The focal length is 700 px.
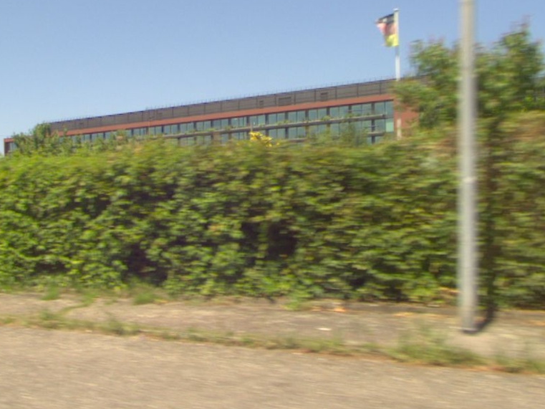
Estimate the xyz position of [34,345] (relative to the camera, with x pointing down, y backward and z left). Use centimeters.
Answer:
(142, -707, 249)

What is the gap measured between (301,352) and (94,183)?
4354 mm

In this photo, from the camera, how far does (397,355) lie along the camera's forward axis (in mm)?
6321

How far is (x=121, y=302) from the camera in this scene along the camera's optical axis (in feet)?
29.8

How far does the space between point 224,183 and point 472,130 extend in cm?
314

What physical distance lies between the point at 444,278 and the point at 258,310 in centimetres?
209

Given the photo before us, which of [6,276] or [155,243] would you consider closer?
[155,243]

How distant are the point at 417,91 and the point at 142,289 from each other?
4604 millimetres

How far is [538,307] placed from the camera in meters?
7.70

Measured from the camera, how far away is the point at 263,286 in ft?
28.7

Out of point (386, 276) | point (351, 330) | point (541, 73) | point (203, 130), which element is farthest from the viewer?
point (541, 73)

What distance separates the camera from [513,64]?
978 cm

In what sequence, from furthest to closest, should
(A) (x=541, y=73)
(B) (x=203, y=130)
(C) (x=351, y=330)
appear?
(A) (x=541, y=73)
(B) (x=203, y=130)
(C) (x=351, y=330)

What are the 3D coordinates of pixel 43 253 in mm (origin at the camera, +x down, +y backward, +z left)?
(711, -10324, 3491)

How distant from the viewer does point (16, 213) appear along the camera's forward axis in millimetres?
10163

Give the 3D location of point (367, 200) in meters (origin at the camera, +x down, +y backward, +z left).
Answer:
(-0.04, -8.26, -1.05)

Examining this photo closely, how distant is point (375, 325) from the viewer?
7.48 m

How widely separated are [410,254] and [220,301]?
2359mm

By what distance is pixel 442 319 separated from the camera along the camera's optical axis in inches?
302

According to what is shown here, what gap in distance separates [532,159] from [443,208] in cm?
99

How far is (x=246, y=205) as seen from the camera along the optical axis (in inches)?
343

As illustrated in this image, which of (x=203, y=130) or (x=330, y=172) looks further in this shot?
(x=203, y=130)

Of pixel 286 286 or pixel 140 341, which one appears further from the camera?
pixel 286 286
